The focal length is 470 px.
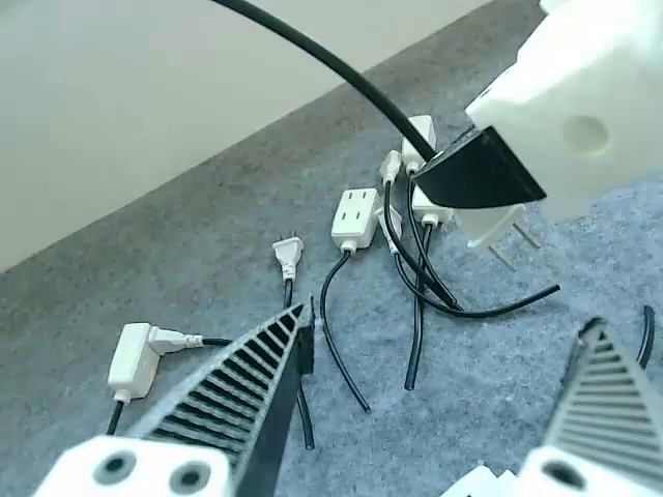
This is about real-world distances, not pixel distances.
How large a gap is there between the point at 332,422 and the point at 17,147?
0.397 m

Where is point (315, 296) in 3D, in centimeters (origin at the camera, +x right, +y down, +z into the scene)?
(-1.1, 3.5, 34.2)

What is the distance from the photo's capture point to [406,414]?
26.6 centimetres

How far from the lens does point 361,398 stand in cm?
27.8

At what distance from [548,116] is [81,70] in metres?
0.436

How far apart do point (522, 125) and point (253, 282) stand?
0.280m

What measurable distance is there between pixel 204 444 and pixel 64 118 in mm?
456

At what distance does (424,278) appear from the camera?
1.003 ft

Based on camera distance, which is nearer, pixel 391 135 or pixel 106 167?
pixel 391 135

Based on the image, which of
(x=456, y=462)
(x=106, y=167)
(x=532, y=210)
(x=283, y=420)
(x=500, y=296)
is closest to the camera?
(x=283, y=420)

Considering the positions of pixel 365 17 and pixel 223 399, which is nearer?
pixel 223 399

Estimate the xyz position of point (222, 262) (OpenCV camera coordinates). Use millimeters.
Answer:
(-93, 12, 401)

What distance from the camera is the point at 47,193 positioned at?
1.579 ft

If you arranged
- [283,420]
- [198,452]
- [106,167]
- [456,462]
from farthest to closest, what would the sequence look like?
[106,167]
[456,462]
[283,420]
[198,452]

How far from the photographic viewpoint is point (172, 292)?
0.398 metres

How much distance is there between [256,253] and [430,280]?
15.6 centimetres

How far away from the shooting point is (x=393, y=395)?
0.276 m

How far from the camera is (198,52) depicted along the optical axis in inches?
17.82

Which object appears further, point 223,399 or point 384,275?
point 384,275

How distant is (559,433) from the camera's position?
8.4cm

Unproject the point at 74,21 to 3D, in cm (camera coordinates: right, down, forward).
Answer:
(-22.0, -19.5, 40.1)

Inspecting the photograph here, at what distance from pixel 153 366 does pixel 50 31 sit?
0.980 feet

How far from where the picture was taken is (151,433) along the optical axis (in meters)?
0.083
